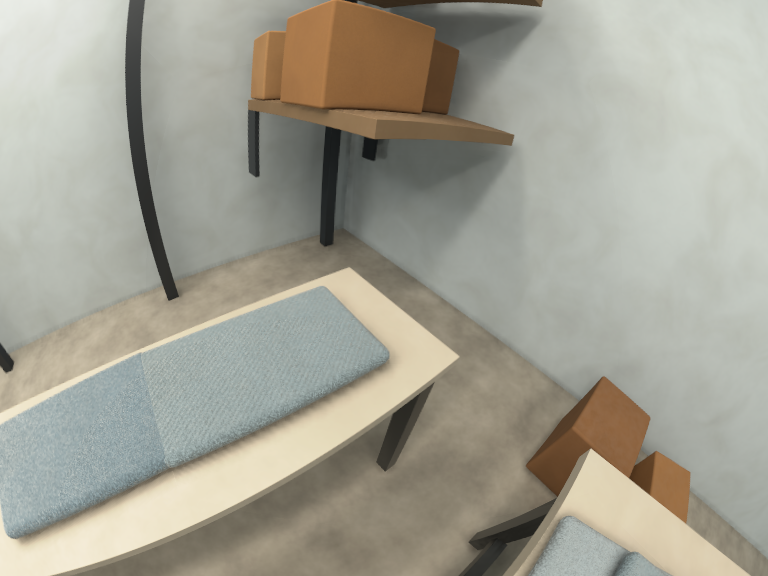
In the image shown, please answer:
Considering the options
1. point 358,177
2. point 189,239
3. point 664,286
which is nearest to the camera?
point 664,286

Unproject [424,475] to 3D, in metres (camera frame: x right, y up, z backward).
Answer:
(0.205, -0.951, -1.327)

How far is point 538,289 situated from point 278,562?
211.0cm

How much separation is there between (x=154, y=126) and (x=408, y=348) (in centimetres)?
217.8

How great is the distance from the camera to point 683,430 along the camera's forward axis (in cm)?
113.0

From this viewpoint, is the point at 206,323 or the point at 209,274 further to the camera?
the point at 209,274

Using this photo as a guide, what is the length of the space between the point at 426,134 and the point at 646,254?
52.43 inches

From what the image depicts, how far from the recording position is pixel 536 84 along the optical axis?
1.325 meters

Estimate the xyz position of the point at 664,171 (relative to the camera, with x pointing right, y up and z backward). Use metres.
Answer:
(1.417, 0.589, -0.982)

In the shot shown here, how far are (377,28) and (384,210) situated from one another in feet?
6.003

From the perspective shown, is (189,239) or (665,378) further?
(189,239)

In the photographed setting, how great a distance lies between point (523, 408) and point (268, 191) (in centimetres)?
260.3

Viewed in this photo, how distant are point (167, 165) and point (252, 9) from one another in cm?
131.5

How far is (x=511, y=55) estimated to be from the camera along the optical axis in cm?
134.1

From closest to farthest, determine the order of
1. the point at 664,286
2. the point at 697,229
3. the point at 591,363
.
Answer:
1. the point at 697,229
2. the point at 664,286
3. the point at 591,363

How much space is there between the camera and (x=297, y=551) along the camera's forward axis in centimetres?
93.5

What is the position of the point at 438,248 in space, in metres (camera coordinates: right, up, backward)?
(0.433, 0.314, -2.371)

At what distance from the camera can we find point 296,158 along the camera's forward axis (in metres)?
2.429

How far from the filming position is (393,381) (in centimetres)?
77.8

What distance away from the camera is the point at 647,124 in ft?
3.141

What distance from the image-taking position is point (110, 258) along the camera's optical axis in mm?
1665

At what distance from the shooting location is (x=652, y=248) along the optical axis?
1.166m

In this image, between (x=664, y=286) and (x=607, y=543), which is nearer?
(x=607, y=543)
